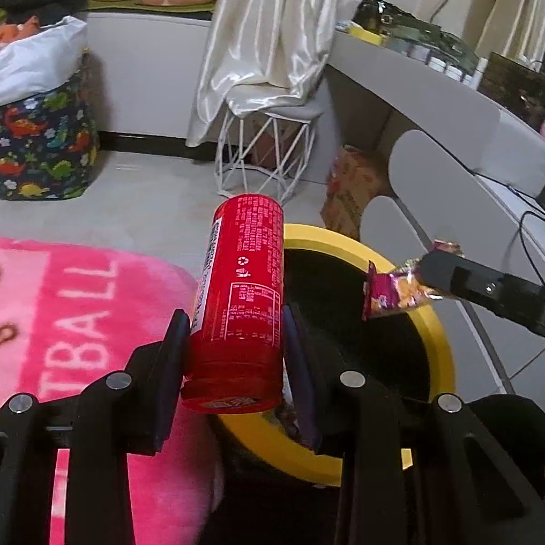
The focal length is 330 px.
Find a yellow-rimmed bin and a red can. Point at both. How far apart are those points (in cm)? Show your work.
Yellow-rimmed bin: at (441, 344), depth ~ 28.5 cm
Red can: at (240, 296), depth ~ 10.9 cm
Difference across the image ~ 23.7 cm
Depth difference = 28.5 - 10.9 = 17.6 cm
Straight-line distance = sqrt(difference across the image**2 + depth difference**2) = sqrt(23.7**2 + 17.6**2) = 29.5 cm
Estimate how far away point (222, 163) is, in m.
1.329
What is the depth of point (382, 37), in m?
0.960
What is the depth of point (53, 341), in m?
0.234
